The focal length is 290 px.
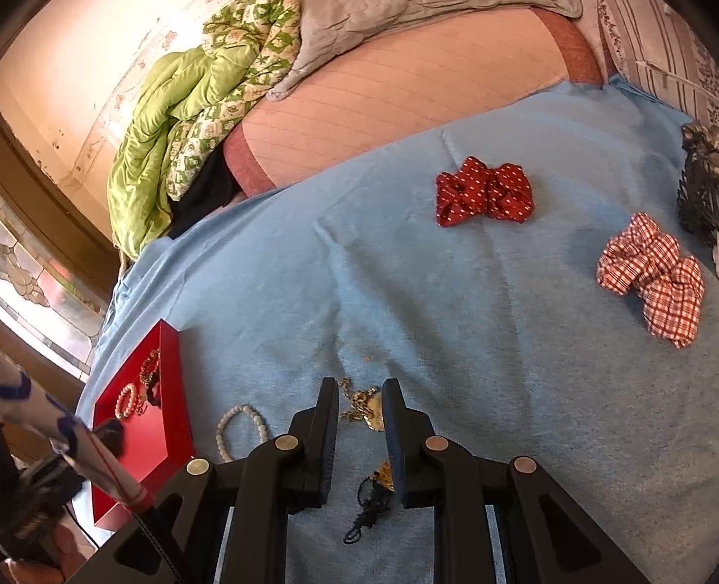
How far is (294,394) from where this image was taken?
0.21 meters

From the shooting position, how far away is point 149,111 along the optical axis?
1.474 ft

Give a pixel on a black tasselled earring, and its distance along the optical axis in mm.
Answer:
(373, 501), 133 mm

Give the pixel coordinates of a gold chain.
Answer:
(364, 403)

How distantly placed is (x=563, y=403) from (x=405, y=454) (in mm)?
113

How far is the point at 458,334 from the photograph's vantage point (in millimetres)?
184

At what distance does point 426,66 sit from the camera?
0.37m

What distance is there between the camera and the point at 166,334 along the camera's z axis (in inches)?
13.34

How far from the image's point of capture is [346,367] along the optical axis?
20.9 centimetres

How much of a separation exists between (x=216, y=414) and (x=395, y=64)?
562 millimetres

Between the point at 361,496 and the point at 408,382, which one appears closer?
the point at 361,496

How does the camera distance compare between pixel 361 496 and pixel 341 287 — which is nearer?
pixel 361 496

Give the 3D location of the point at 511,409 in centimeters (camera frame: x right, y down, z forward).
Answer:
(8.5, 6.4, 13.7)

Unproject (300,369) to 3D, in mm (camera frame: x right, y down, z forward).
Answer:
(-48, 62, 227)

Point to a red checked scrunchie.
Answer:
(656,273)

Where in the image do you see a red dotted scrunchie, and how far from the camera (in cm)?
[483,192], 21.2 cm

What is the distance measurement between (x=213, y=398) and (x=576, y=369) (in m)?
0.31

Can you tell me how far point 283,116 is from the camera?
46.2 centimetres

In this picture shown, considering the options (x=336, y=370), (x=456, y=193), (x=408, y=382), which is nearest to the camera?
(x=408, y=382)

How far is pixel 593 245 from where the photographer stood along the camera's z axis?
167 mm

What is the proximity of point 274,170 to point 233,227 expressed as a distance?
139 millimetres
